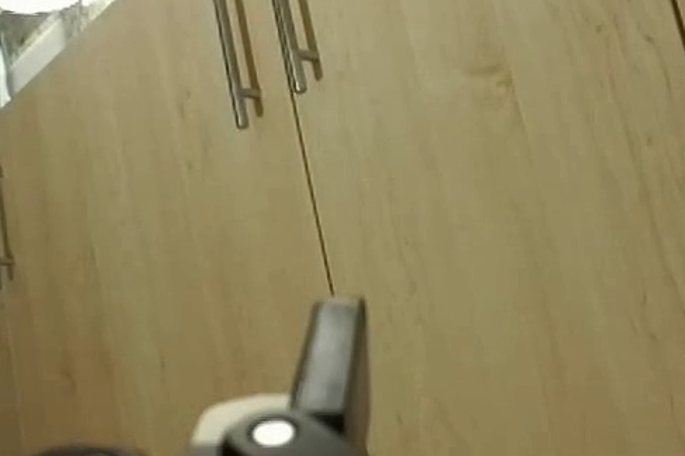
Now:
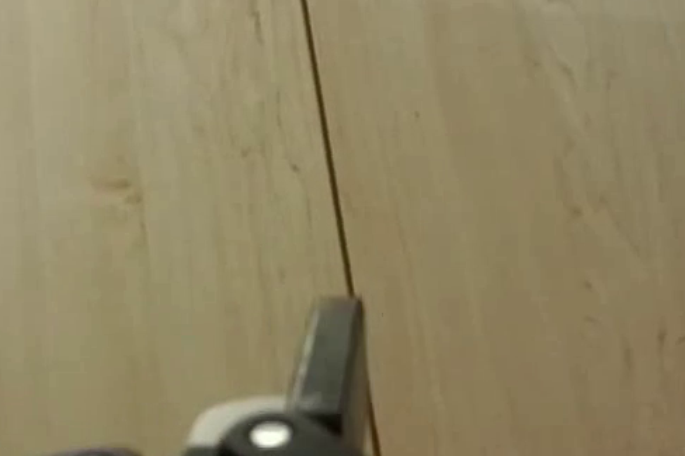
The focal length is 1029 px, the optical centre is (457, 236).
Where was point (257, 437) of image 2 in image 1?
on the gripper
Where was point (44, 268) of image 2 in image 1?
[437, 150]
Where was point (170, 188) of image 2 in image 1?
[535, 69]
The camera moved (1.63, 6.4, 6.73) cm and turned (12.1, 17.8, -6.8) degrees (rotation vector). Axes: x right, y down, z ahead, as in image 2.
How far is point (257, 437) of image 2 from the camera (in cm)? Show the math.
Match in image 1: it moves with the camera, so can't triangulate
Depth by eye ≈ 11.3 cm
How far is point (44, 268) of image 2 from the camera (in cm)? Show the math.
Match in image 1: (437, 150)
Lens distortion: small
Corrected for the turn = (437, 150) rotated by (-12.1, -17.8, 6.8) degrees = (101, 349)
Shift in y = 349 − 268 = 81 px
Pixels from centre = 349 − 236 = 113 px
Depth = (focal length × move down − pixels from centre × move ahead) ÷ shift = (1029 × 6.4 − 113 × 6.73) ÷ 81 = (6585.6 − 760.49) ÷ 81 = 5825.11 ÷ 81 = 71.9 cm
